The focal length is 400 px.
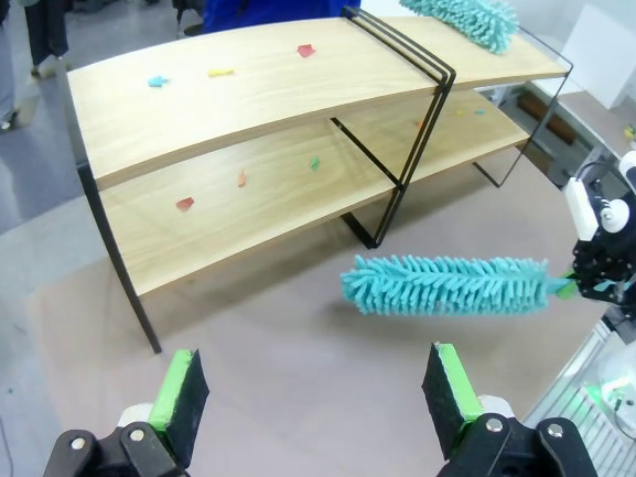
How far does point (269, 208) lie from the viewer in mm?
526

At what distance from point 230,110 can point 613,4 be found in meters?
3.26

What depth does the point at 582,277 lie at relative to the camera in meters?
0.43

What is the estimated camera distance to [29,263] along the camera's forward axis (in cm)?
134.1

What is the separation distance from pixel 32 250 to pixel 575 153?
3.68 meters

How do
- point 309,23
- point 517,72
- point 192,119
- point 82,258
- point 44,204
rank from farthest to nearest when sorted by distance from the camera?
1. point 44,204
2. point 82,258
3. point 517,72
4. point 309,23
5. point 192,119

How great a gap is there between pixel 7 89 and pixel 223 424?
232.3cm

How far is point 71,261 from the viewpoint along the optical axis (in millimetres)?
1386

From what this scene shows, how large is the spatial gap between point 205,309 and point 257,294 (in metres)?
0.09

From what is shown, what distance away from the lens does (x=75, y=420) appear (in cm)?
44.9

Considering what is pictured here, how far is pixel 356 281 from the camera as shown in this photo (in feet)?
1.76

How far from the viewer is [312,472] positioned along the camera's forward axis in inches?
18.66

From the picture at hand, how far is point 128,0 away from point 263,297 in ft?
12.39

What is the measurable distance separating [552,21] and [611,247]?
2.90m

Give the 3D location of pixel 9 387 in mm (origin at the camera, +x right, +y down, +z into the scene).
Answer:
(-1087, 513, 1035)

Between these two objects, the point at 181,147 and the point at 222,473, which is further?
the point at 222,473

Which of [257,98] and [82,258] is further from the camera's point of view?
[82,258]

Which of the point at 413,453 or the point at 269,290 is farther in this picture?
the point at 269,290

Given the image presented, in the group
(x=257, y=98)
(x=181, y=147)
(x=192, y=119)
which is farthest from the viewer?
(x=257, y=98)

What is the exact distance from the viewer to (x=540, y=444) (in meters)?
0.08

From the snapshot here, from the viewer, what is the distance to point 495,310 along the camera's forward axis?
488 millimetres

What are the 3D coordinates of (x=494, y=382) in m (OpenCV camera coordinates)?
(0.294, 0.238, 0.592)

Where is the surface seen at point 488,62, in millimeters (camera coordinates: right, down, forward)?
(261, -272, 536)
